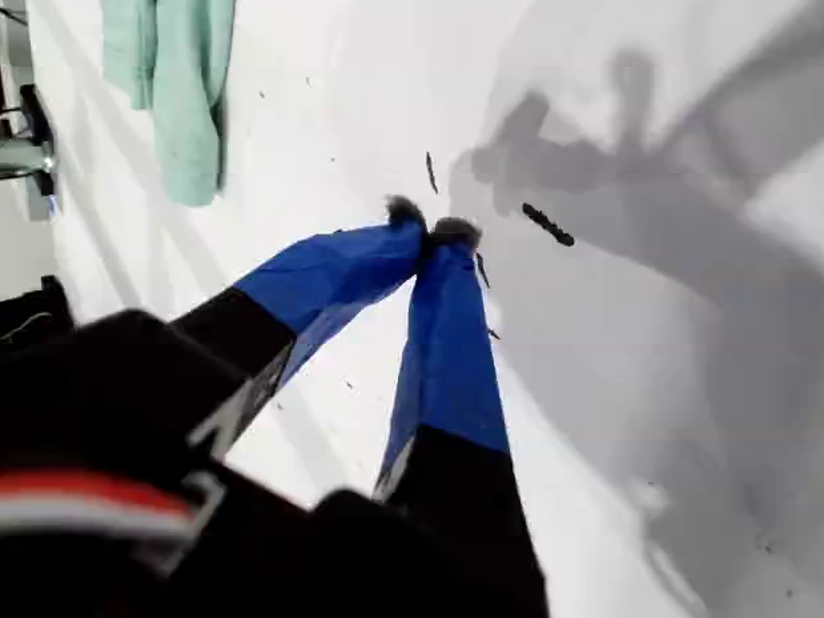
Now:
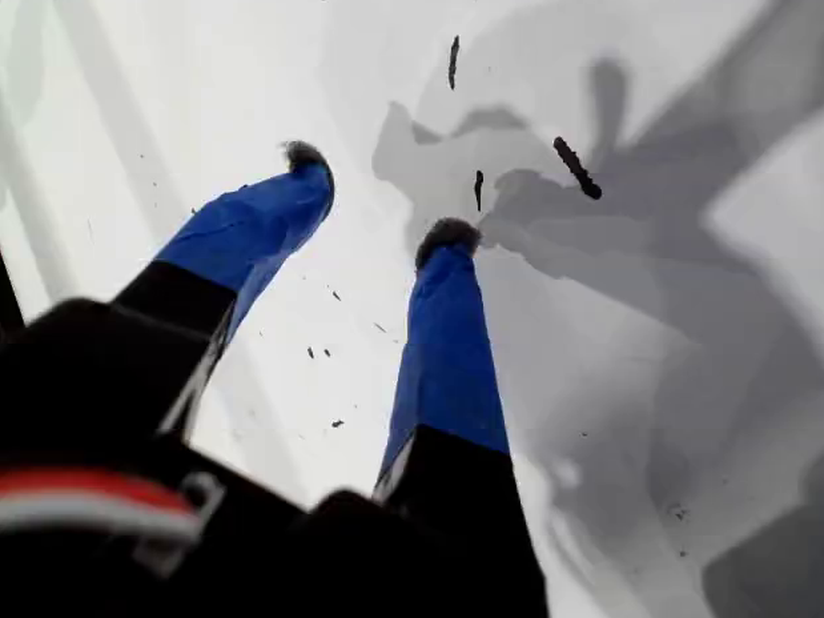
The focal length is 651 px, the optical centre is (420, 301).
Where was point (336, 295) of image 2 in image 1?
hidden
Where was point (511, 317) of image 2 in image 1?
[539, 376]
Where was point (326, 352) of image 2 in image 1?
hidden
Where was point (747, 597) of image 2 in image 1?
out of view
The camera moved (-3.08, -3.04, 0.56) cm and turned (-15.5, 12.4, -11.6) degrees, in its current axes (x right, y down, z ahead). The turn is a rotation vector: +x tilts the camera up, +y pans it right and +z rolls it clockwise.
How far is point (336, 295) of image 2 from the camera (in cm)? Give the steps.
In image 1: hidden, so can't triangulate
Estimated depth ≈ 22.1 cm
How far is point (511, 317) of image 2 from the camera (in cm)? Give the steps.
In image 1: (539, 376)
Lens distortion: small
With the camera's turn undone = (539, 376) rotated by (15.5, -12.4, 11.6) degrees = (398, 207)
Shift in x = 398 - 511 = -113 px
Pixels from centre = 398 - 420 = -22 px
Depth = (focal length * move right - pixels from centre * move ahead) / shift = (651 * (-3.08) - (-22) * 0.56) / (-113) = (-2005.08 - (-12.32)) / (-113) = -1992.76 / (-113) = 17.6 cm
